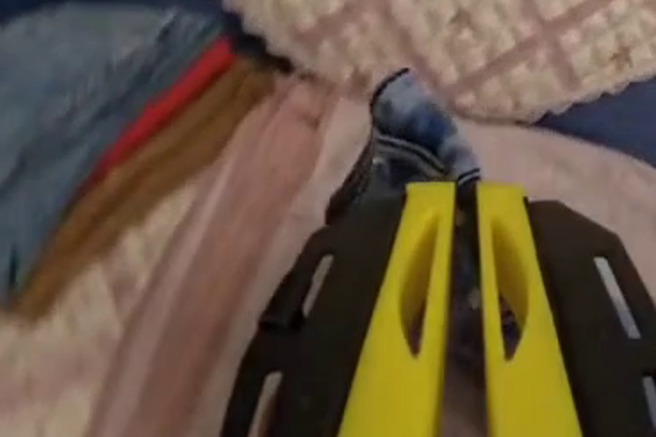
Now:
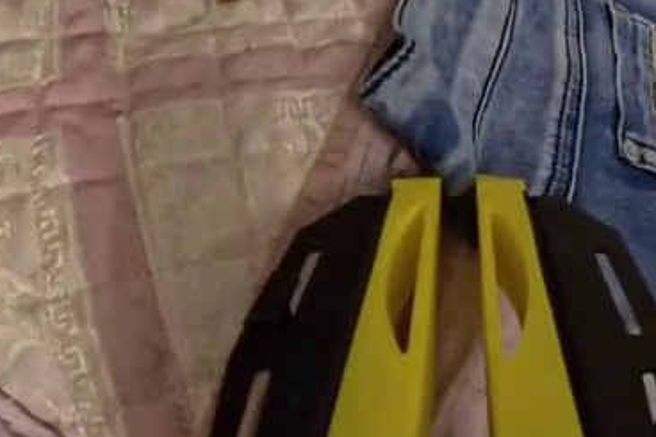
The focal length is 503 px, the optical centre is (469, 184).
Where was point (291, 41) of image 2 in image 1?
[71, 355]
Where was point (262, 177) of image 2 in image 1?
out of view
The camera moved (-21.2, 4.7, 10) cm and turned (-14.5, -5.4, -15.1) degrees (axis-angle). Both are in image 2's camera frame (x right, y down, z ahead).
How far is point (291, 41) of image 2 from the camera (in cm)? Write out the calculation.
Same point in image 1: (71, 355)
Lens distortion: too large to triangulate
Depth: about 27.2 cm
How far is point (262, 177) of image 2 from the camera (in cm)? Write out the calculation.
Same point in image 1: out of view, so can't triangulate
Depth: about 21.8 cm
